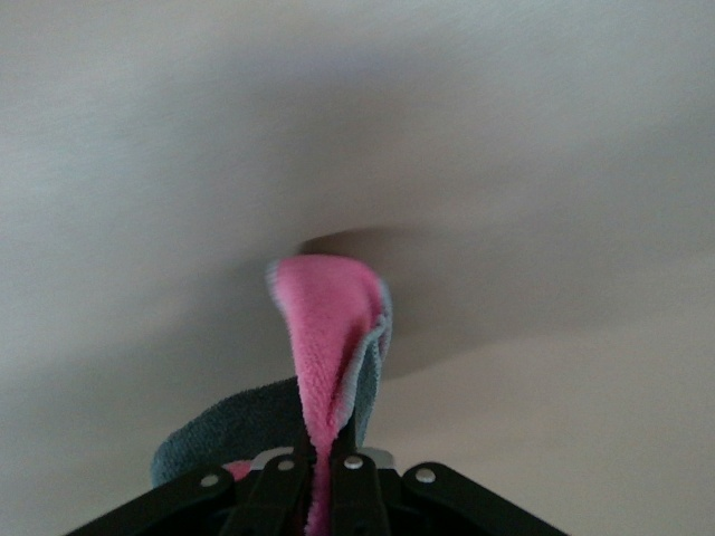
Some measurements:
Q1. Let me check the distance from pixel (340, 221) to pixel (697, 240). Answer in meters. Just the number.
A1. 0.158

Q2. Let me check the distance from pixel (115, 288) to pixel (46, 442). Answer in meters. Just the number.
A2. 0.162

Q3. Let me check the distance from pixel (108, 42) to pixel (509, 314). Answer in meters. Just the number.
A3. 0.216

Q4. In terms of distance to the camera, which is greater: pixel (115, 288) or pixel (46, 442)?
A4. pixel (46, 442)

